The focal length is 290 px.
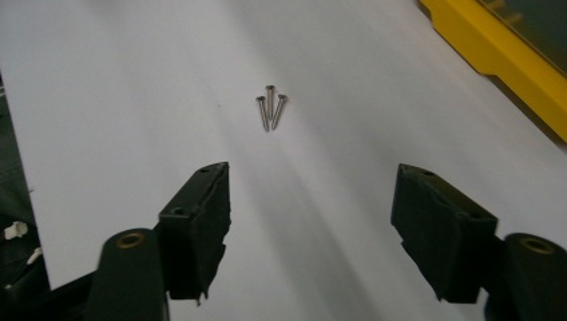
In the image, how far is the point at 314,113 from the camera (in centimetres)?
19.3

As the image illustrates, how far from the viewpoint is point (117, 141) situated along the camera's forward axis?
0.196 metres

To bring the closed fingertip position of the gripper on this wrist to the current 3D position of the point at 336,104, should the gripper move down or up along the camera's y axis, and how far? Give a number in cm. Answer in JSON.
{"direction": "up", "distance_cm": 4.3}

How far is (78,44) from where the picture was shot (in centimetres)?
23.3

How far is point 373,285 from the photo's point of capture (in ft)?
0.498

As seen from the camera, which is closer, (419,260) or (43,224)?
(419,260)

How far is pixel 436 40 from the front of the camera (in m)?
0.207

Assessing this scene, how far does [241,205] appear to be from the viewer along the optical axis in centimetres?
17.3

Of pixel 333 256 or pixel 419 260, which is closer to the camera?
pixel 419 260

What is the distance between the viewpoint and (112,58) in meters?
0.225

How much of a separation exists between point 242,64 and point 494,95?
6.74 inches

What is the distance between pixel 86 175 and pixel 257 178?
112 millimetres

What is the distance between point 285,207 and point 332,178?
0.033 metres

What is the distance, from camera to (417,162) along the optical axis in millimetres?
175

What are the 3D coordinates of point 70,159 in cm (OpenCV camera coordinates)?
(-14.2, 0.0, 19.3)

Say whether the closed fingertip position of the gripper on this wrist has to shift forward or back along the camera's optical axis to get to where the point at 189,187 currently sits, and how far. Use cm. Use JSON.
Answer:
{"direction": "back", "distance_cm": 3.2}

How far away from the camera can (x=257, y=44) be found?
0.219 metres

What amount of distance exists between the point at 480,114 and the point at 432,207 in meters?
0.144

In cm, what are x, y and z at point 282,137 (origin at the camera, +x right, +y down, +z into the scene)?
(0.0, -1.5, 18.8)

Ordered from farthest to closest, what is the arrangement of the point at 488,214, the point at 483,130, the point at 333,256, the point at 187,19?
the point at 187,19 > the point at 483,130 > the point at 333,256 > the point at 488,214

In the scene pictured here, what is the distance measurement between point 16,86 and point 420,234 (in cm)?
28.7

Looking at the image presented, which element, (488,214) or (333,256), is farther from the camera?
(333,256)

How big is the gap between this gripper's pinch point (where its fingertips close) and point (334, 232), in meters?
0.065

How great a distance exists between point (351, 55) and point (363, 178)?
9.3 centimetres

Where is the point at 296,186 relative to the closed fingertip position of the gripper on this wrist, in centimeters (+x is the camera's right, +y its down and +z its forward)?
(-0.1, 0.9, 6.3)

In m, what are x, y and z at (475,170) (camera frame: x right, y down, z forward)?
(0.113, 0.006, 0.170)

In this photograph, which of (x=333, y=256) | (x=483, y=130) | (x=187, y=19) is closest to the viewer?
(x=333, y=256)
